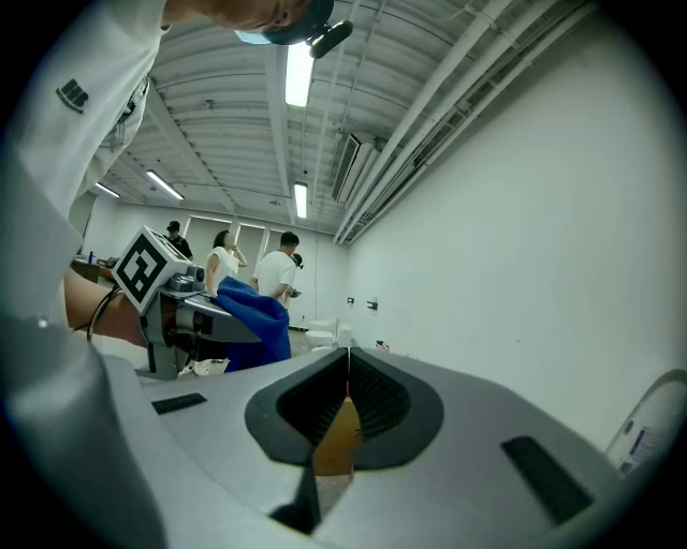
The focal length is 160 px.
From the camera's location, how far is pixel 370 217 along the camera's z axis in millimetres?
2999

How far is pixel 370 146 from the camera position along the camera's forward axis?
4.800ft

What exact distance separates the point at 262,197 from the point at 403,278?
3.651 m

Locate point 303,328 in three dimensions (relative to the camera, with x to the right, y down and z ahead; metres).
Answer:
(-1.171, 1.625, 4.272)

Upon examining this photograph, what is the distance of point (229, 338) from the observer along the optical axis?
0.480 ft

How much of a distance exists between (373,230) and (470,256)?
7.131 feet

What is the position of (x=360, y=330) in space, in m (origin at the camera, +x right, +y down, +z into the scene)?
(0.254, 1.044, 2.679)

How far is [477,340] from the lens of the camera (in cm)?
73.8

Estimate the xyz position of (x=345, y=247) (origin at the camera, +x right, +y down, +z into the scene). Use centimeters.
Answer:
(-0.8, -69.2, 477.0)

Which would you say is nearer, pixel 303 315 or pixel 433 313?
pixel 433 313

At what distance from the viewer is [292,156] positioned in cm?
202.5

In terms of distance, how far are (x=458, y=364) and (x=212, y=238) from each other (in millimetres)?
5868

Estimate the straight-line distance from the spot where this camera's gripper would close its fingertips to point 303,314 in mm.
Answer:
4575

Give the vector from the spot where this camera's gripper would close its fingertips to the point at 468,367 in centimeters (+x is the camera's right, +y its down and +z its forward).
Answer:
(73.4, 52.1, 62.6)

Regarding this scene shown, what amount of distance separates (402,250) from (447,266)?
2.503ft

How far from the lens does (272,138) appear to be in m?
1.725

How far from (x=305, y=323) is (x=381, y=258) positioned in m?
3.051

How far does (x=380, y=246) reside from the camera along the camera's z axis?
8.226 feet

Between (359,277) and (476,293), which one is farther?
(359,277)

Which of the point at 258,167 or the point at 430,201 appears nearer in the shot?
the point at 430,201

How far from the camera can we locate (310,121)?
143.3cm

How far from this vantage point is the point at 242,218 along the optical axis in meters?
4.262

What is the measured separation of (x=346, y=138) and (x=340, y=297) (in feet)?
12.251

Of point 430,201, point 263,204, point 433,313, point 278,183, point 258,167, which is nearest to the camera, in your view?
point 433,313

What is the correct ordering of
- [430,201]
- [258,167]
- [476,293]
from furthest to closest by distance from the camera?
1. [258,167]
2. [430,201]
3. [476,293]

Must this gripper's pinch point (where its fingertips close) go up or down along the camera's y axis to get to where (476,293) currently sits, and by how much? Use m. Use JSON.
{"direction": "down", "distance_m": 0.088}

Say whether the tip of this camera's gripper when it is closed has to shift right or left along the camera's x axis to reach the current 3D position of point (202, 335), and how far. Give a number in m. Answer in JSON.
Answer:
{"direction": "left", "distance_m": 0.148}
